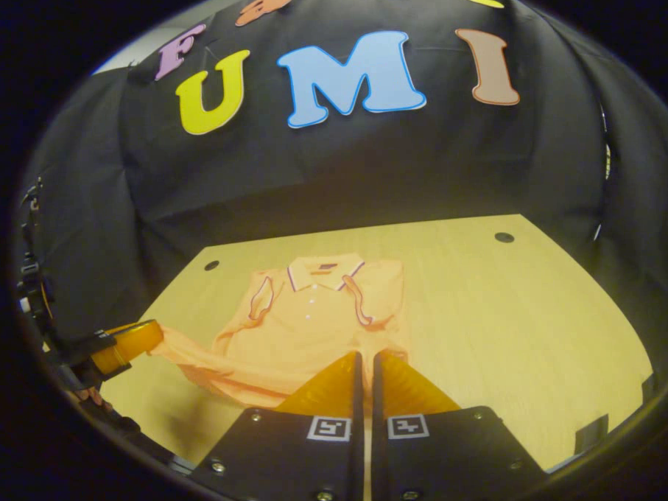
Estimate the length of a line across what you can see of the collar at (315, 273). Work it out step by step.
Real size ≈ 16.0 cm
Opposite edges: (288, 276), (357, 270)
Size in pixels = √((357 − 288)² + (276 − 270)²) = 69 px
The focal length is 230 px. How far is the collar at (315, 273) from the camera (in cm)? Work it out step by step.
Depth = focal length × real size ÷ size in pixels = 230 × 16.0 ÷ 69 = 53.3 cm
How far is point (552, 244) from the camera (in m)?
0.475
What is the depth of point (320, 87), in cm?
41.9
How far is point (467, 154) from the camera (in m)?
0.518
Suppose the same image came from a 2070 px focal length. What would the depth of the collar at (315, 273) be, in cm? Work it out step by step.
Depth = focal length × real size ÷ size in pixels = 2070 × 16.0 ÷ 69 = 480.0 cm
